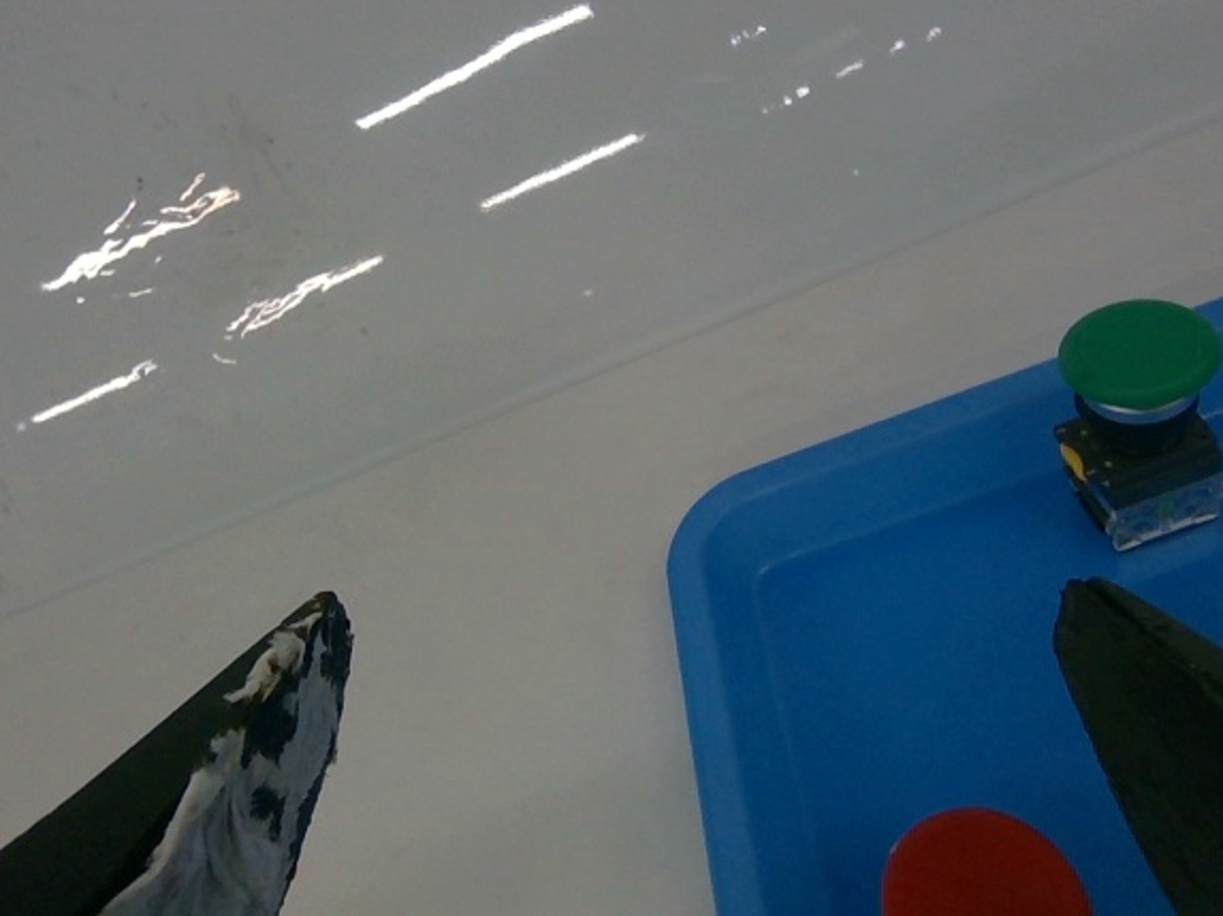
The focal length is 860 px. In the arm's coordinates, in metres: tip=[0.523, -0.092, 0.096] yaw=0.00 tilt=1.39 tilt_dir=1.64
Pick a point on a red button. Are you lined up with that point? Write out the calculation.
Red button: at (967, 861)
Spot straight below the gripper: (898, 899)
Gap right in the picture ≈ 0.015 m
Gap up in the picture ≈ 0.004 m
Picture right, in the arm's axes = (cos(yaw), sin(yaw)) = (cos(0.00), sin(0.00)) = (1.000, 0.000)
Picture up, in the arm's axes = (-sin(yaw), cos(yaw)) = (0.000, 1.000)
Move = gap right × picture right + gap up × picture up = 0.015 × (1.000, 0.000) + 0.004 × (0.000, 1.000) = (0.015, 0.004) m
New position = tip + move = (0.523, -0.092) + (0.015, 0.004) = (0.538, -0.088) m
Length of the move = √(0.015² + 0.004²) = 0.016 m
Lined up (within 0.02 m)? 0.016 < 0.02, so yes
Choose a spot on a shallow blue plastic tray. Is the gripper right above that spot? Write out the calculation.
Shallow blue plastic tray: at (867, 579)
Spot straight below the gripper: (898, 899)
Gap right in the picture ≈ 0.004 m
Gap up in the picture ≈ 0.125 m
Picture right, in the arm's axes = (cos(yaw), sin(yaw)) = (cos(0.00), sin(0.00)) = (1.000, 0.000)
Picture up, in the arm's axes = (-sin(yaw), cos(yaw)) = (0.000, 1.000)
Move = gap right × picture right + gap up × picture up = 0.004 × (1.000, 0.000) + 0.125 × (0.000, 1.000) = (0.004, 0.125) m
New position = tip + move = (0.523, -0.092) + (0.004, 0.125) = (0.527, 0.033) m
Length of the move = √(0.004² + 0.125²) = 0.125 m
Lined up (within 0.02 m)? 0.125 ≥ 0.02, so no
